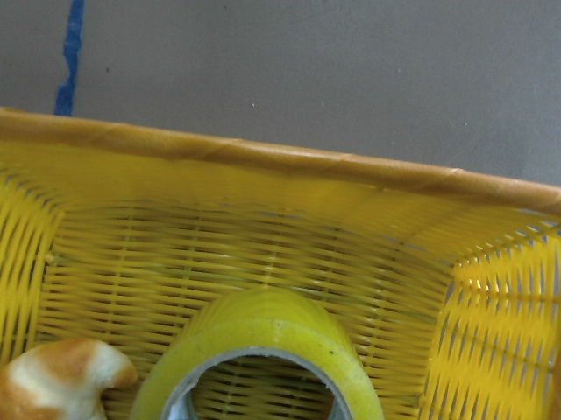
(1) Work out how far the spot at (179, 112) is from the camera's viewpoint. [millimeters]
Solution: ~225 millimeters.
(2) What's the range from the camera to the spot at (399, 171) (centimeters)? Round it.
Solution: ~16 centimeters.
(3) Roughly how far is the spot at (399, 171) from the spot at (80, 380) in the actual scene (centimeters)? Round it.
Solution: ~17 centimeters.
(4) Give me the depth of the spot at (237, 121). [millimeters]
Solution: ~225 millimeters.
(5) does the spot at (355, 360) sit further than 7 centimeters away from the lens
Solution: Yes.
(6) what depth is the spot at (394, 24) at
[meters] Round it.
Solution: ~0.22 meters.
